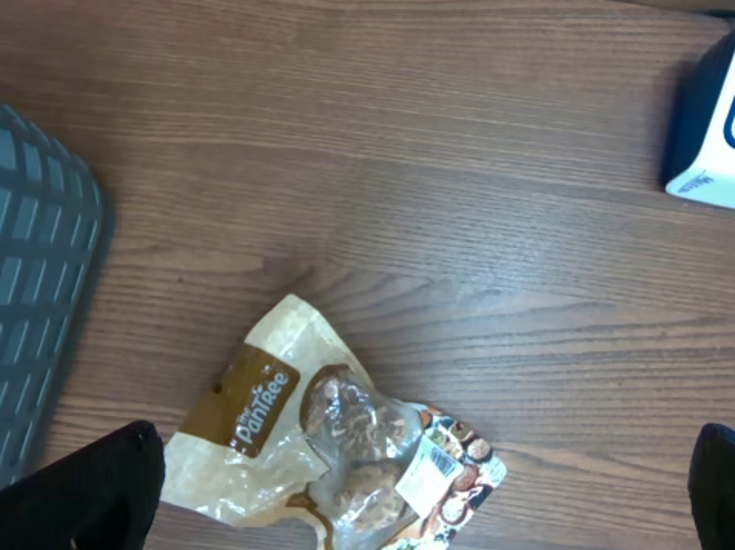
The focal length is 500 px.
Prompt: Give the along-axis distance from the fingertip plane to the packet located at (x=296, y=444).
Response: about 19.4 cm

Prompt: what sideways move puts the gripper in line with the packet located at (x=296, y=444)?
Response: left by 8.8 cm

Prompt: What is the fingertip distance to the grey plastic basket located at (x=19, y=217)?
Response: about 28.8 cm

